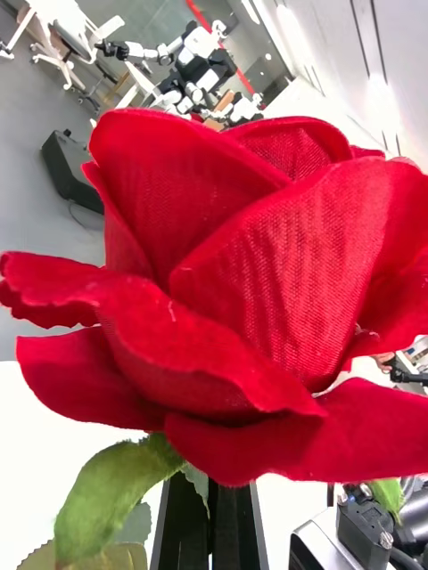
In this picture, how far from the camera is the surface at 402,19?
Looks like 304.7cm.
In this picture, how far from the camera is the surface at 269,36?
Looks like 516.0cm.
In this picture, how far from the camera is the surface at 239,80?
Looks like 539.4cm.
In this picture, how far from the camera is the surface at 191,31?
Looks like 227.5cm.
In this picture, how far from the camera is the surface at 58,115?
Looks like 339.9cm.
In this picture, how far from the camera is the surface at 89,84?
Looks like 465.8cm.
